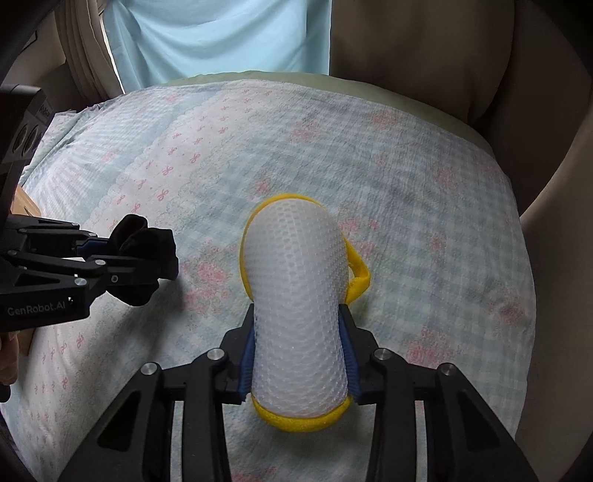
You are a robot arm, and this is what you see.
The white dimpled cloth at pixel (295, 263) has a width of 0.036 metres.
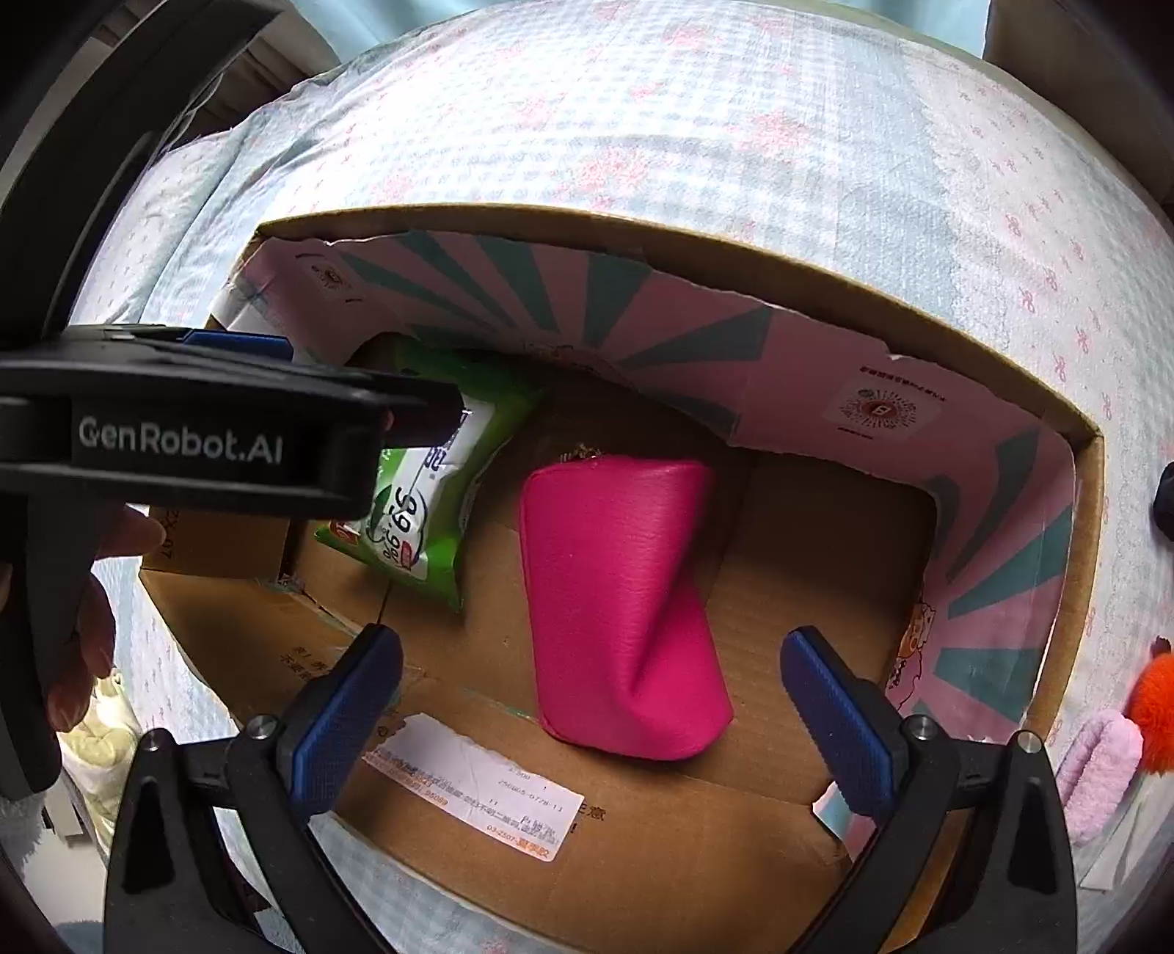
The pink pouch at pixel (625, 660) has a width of 0.058 metres.
